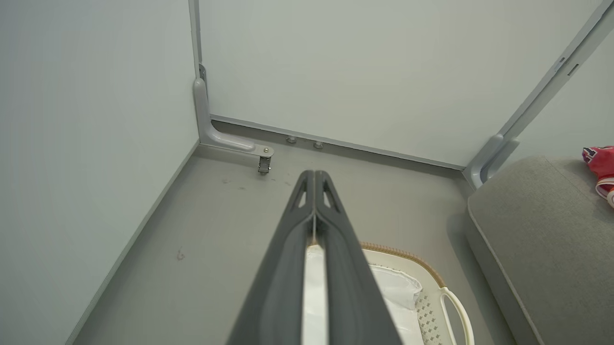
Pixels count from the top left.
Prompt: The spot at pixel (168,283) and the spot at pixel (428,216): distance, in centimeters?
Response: 72.6 centimeters

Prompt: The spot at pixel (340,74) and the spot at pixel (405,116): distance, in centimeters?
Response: 25.1 centimeters

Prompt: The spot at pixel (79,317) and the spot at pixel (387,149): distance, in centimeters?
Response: 84.1 centimeters

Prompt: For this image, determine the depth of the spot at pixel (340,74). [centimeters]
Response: 65.6 centimeters

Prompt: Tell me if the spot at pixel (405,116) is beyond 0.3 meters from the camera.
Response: yes

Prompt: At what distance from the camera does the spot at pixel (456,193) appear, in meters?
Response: 0.850 meters

